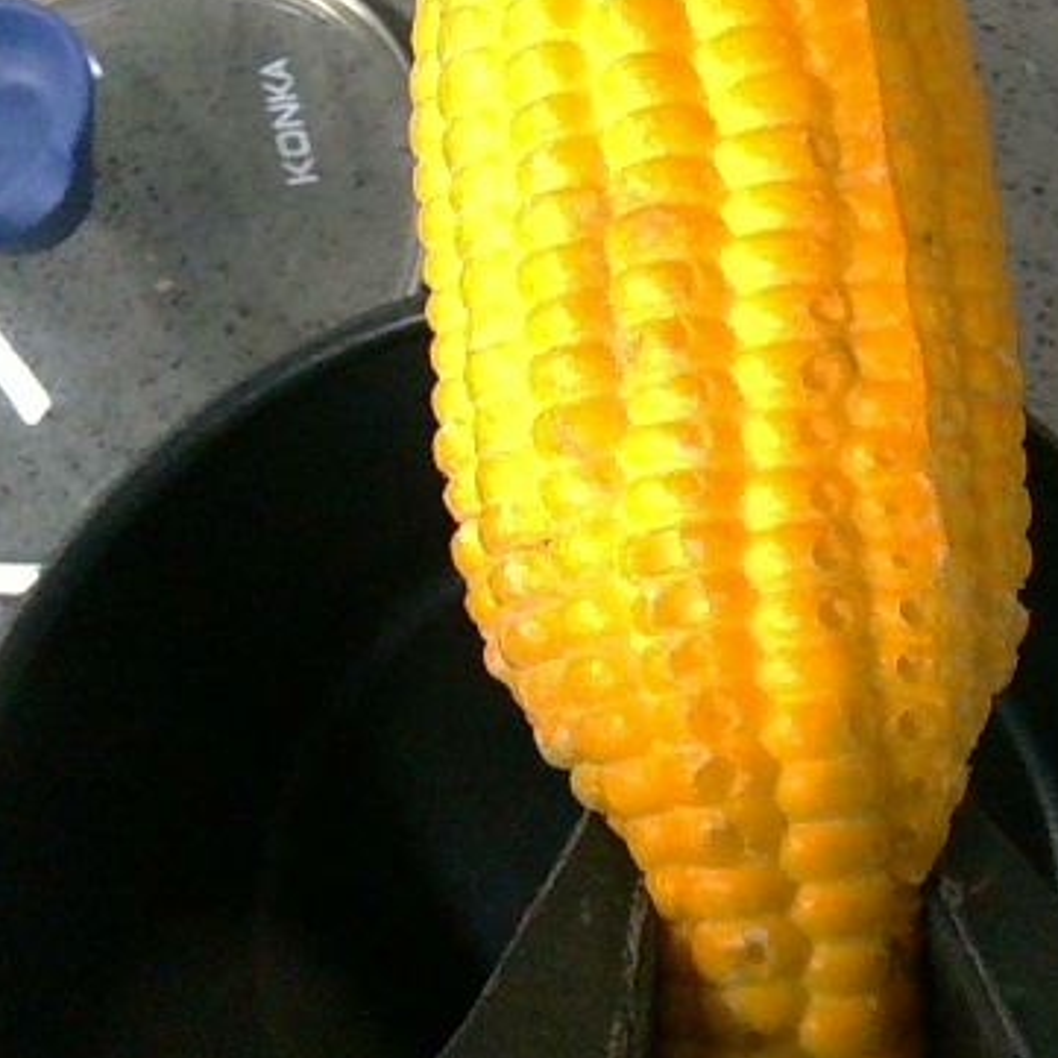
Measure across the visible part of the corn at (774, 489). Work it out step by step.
Actual size ≈ 4.3 cm
Edge pixels: (454, 514), (1021, 470)
Size in the image = √((1021 − 454)² + (514 − 470)²) = 569 px
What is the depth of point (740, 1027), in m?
0.08
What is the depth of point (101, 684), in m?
0.16
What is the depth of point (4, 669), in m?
0.15
